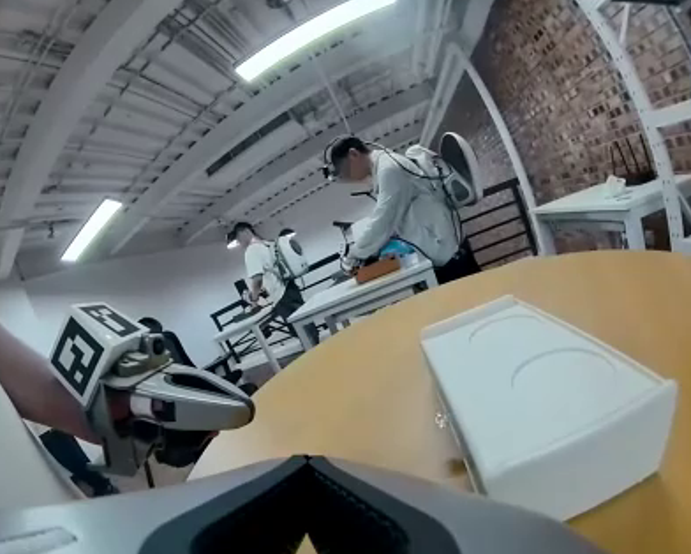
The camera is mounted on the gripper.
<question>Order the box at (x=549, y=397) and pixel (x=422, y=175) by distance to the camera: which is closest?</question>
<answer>box at (x=549, y=397)</answer>
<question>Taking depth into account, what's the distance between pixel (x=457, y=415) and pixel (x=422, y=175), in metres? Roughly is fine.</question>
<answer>1.32</answer>
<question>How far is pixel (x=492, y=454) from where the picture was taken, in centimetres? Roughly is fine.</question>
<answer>12</answer>
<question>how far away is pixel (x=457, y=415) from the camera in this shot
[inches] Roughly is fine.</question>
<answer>7</answer>
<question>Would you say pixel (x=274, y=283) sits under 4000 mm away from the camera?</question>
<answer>yep</answer>
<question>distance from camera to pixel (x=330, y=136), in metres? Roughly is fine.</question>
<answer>3.81</answer>
